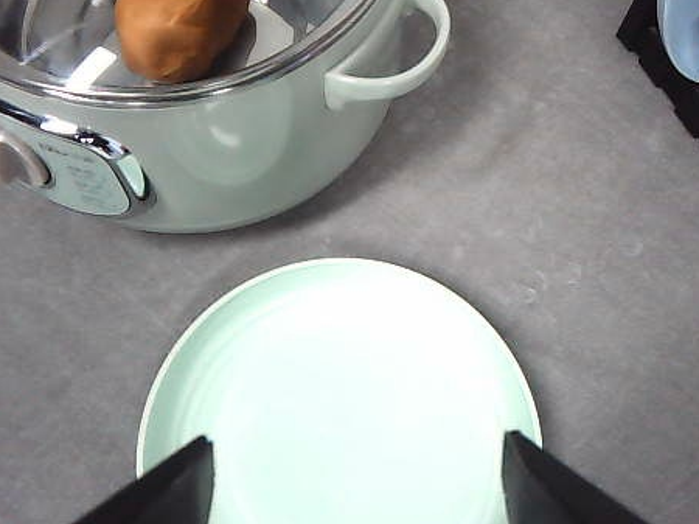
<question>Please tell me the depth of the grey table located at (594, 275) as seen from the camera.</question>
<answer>I'd estimate 16 inches.</answer>
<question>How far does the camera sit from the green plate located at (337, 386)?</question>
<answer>Looks like 15 inches.</answer>
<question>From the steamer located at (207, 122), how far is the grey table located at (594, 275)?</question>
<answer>approx 10 inches</answer>
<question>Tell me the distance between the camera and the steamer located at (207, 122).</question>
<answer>I'd say 12 inches.</answer>
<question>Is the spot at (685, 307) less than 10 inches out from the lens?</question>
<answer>no</answer>
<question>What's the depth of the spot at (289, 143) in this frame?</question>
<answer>Around 14 inches.</answer>
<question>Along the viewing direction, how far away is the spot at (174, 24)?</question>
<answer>14 inches from the camera.</answer>
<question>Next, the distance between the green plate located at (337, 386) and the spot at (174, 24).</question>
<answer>They're about 8 inches apart.</answer>
